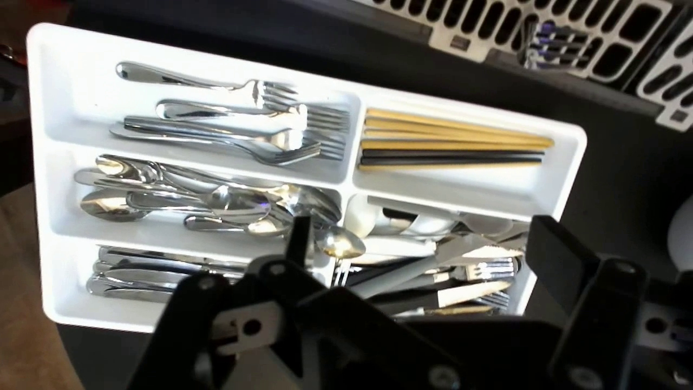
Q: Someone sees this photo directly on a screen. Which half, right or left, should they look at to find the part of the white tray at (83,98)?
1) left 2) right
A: 1) left
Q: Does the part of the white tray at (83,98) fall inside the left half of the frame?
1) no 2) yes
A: 2) yes
